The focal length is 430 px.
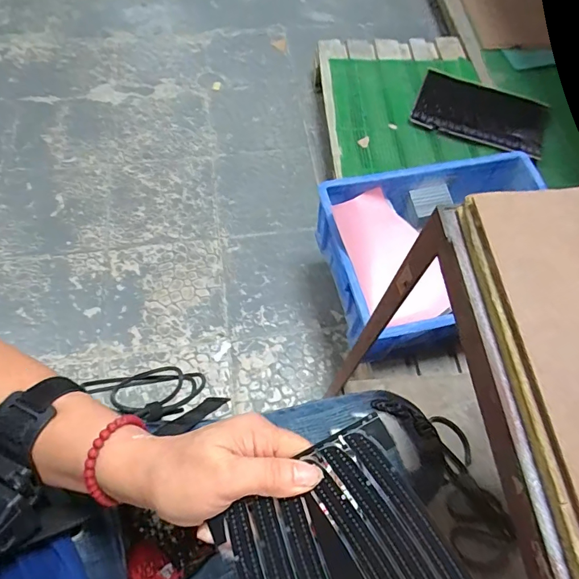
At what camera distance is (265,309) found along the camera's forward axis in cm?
109.6

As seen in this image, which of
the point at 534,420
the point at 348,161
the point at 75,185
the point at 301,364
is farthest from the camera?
the point at 75,185

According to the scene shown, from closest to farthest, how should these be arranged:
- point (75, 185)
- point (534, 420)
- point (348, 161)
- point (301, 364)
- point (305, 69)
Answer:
1. point (534, 420)
2. point (301, 364)
3. point (348, 161)
4. point (75, 185)
5. point (305, 69)

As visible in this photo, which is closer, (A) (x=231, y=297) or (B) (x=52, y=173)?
(A) (x=231, y=297)

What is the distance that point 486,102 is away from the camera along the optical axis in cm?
123.0

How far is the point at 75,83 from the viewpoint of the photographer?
156.2cm

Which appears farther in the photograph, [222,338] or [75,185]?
[75,185]

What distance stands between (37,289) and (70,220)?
8.64 inches

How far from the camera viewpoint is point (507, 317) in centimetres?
25.3

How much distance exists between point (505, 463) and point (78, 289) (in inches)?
43.23

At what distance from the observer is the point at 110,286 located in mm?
1116

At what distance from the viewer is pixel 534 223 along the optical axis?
0.27 meters

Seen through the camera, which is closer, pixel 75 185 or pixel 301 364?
pixel 301 364

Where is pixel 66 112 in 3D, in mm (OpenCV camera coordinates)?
(-730, -580, 1415)

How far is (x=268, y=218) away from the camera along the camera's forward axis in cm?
121.3

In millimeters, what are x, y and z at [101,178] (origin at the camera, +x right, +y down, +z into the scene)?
(-561, -330, 1290)

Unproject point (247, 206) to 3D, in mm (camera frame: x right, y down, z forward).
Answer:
(-119, -238, 1234)

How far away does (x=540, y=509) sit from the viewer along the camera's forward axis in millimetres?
222

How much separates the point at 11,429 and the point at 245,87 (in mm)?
1434

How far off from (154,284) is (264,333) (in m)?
0.32

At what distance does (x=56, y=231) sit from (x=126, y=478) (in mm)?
1111

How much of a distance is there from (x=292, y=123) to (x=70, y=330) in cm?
91.9

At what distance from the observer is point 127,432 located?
0.912ft
